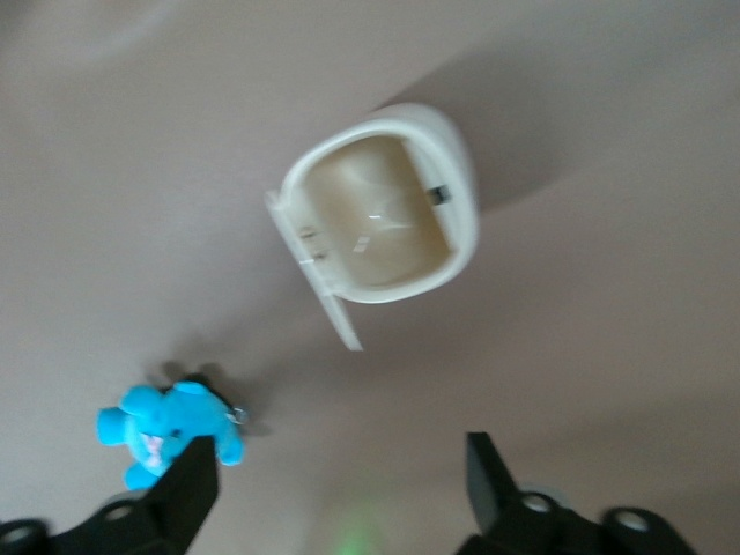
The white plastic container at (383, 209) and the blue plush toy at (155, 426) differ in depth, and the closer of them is the white plastic container.
